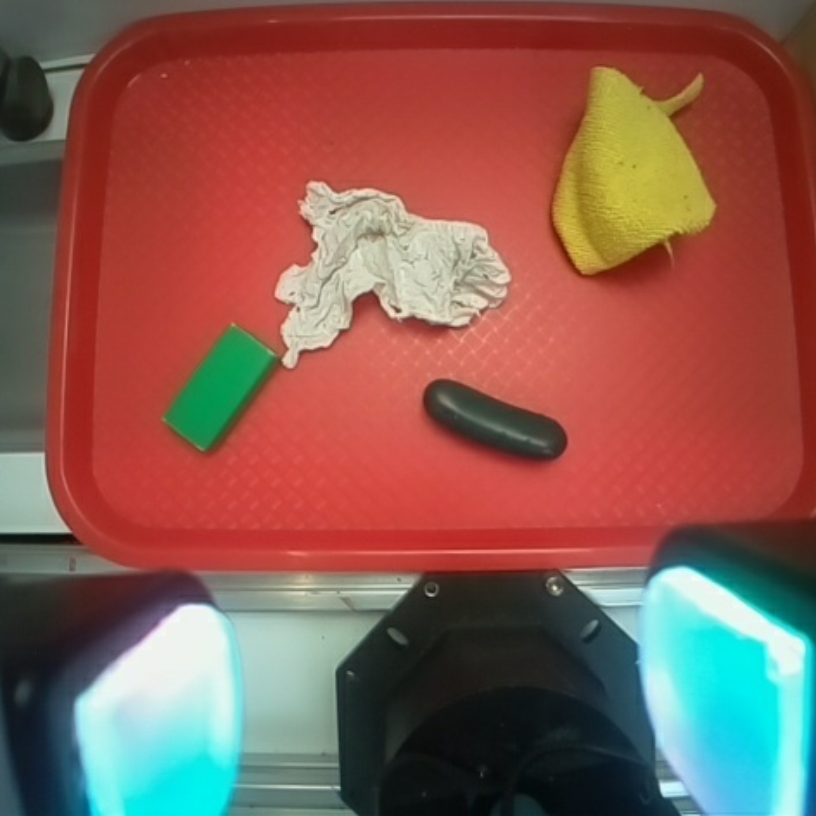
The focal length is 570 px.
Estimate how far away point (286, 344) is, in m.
0.295
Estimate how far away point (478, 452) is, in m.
0.292
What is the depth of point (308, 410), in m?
0.292
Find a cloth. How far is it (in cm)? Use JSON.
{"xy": [628, 177], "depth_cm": 26.4}
